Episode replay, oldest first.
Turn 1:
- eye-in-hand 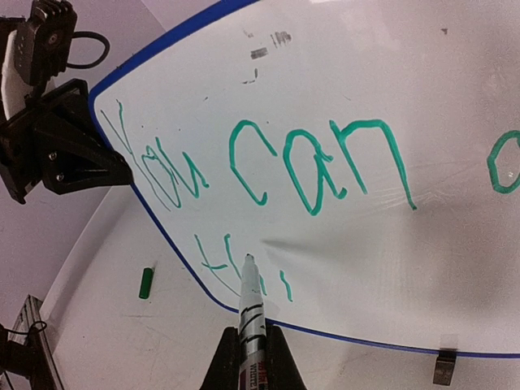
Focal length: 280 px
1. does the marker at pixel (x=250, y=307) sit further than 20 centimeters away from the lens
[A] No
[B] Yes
A
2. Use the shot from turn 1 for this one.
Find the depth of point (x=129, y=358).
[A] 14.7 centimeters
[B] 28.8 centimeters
B
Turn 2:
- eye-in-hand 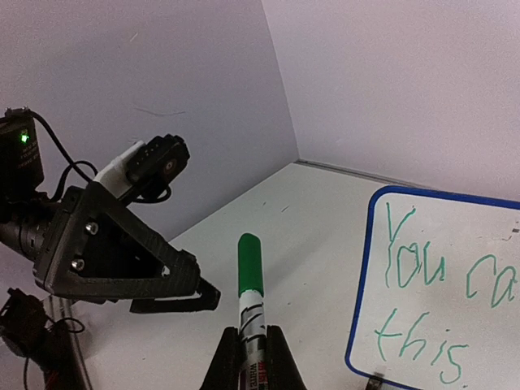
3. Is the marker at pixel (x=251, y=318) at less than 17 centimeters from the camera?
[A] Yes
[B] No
A
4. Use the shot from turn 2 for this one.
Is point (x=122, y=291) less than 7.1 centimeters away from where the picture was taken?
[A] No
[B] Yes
A
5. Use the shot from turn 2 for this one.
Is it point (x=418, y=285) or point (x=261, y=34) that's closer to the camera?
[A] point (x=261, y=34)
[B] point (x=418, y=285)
B
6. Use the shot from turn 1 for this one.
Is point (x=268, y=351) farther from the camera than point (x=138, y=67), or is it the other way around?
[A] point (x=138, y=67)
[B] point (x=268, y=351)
A
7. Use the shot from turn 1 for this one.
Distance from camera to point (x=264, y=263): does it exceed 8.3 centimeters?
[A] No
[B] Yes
B
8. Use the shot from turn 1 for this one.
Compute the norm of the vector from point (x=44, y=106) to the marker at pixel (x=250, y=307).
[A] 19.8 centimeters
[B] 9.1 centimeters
A
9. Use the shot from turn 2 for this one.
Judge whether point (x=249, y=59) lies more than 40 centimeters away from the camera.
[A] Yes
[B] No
A
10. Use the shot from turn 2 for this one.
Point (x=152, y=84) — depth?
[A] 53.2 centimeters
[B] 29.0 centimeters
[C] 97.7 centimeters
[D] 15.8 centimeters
A
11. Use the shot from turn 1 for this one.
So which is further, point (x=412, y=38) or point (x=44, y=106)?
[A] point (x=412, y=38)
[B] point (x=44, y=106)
B
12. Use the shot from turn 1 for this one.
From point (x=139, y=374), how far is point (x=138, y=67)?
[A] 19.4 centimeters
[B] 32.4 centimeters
B
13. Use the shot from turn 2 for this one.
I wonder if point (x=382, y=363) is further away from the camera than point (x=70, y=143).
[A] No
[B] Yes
A
